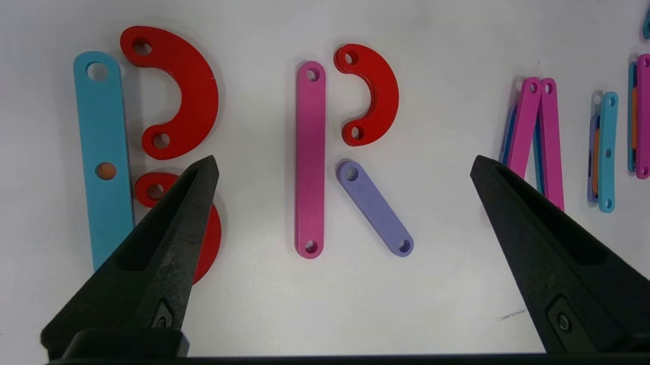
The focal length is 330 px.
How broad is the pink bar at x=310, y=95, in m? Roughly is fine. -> 0.02
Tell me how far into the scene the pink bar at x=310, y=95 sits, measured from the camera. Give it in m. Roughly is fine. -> 0.21
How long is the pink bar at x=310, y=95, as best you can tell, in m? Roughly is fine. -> 0.13
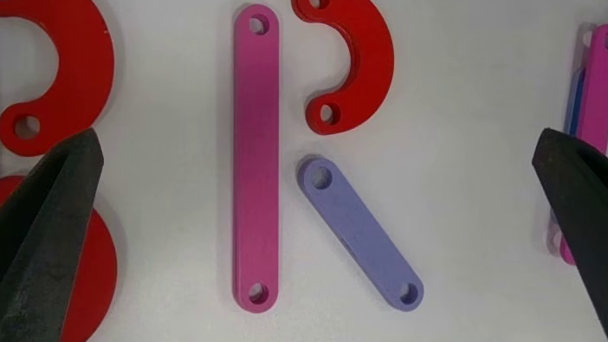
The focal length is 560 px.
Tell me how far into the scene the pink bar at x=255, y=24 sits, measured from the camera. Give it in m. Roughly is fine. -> 0.24
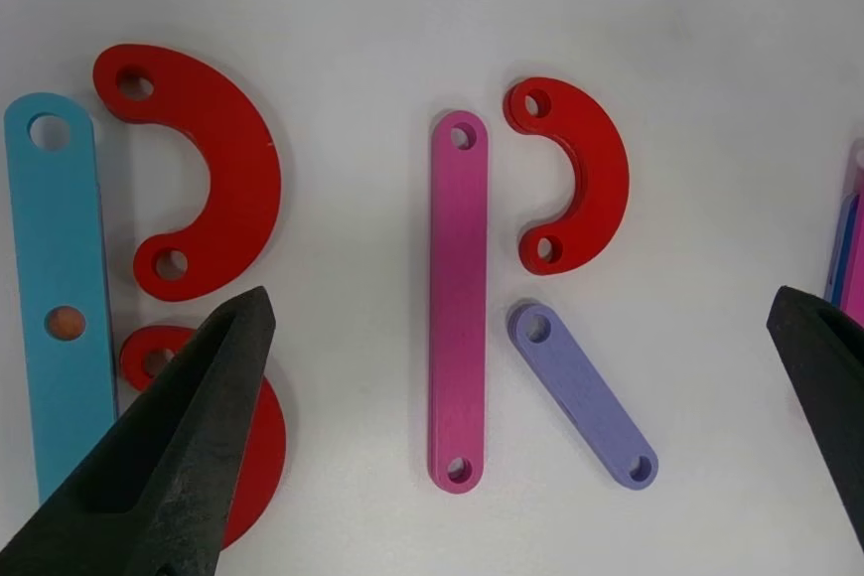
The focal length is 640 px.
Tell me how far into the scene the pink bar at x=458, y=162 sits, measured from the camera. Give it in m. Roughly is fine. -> 0.21
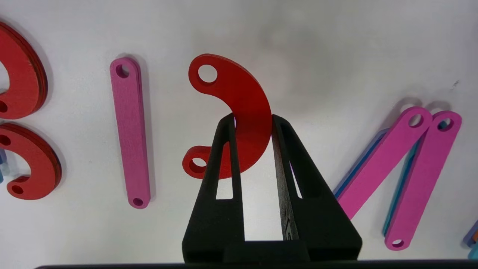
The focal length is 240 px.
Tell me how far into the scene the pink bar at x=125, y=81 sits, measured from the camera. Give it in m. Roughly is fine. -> 0.16
